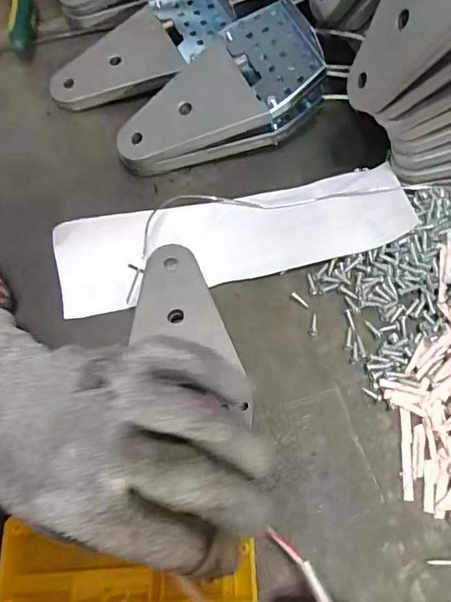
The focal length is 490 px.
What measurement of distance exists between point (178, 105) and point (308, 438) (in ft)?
0.721

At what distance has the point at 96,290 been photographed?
0.324 meters

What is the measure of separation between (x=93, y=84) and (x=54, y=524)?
0.932 ft

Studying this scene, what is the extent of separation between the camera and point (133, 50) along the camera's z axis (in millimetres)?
360

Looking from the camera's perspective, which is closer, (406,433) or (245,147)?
(406,433)

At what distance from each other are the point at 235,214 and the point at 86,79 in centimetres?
14.4

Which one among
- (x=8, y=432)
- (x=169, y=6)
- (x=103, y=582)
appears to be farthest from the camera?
(x=169, y=6)

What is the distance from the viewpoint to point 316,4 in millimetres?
287

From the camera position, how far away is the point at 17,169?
1.133 ft

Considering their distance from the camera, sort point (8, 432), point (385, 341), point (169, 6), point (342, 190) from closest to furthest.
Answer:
1. point (8, 432)
2. point (385, 341)
3. point (342, 190)
4. point (169, 6)

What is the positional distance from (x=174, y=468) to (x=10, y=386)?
97 millimetres

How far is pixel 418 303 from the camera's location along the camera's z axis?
0.294m

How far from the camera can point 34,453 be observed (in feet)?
0.663

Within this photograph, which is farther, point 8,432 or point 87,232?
point 87,232

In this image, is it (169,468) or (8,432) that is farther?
(8,432)

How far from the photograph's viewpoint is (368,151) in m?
0.346

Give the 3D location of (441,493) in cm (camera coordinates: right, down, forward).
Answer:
(11.7, 10.4, 25.6)

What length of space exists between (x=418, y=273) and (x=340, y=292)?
0.166 ft

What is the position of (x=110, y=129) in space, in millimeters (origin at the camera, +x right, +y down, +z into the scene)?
(-79, -120, 355)

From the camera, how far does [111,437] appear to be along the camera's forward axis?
19.3cm

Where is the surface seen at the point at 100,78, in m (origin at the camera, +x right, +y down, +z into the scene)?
(-0.085, -0.155, 0.352)

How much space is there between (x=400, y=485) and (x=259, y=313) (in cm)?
12.6

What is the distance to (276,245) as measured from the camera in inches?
12.37
